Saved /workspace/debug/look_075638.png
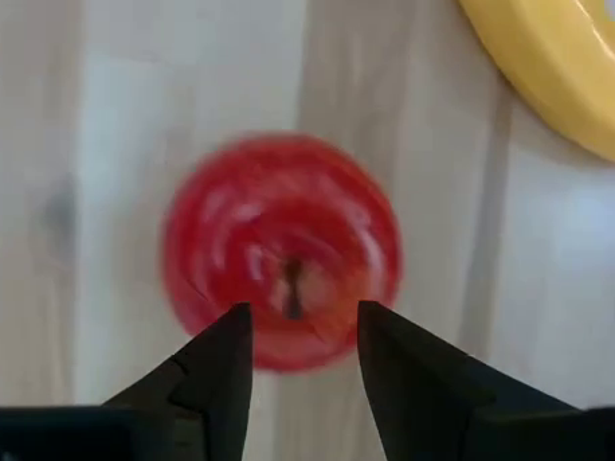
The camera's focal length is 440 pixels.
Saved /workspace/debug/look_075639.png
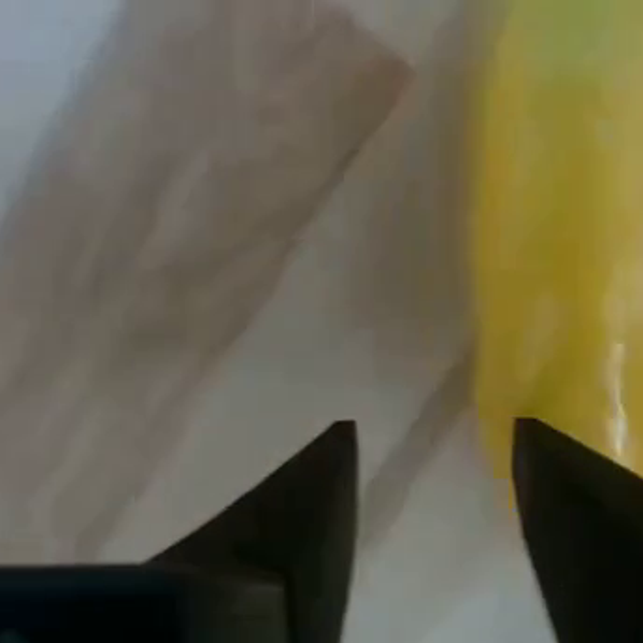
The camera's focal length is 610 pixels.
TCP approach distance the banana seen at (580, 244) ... 0.9 in.
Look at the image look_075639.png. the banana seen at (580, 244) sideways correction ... Right: 1.2 in.
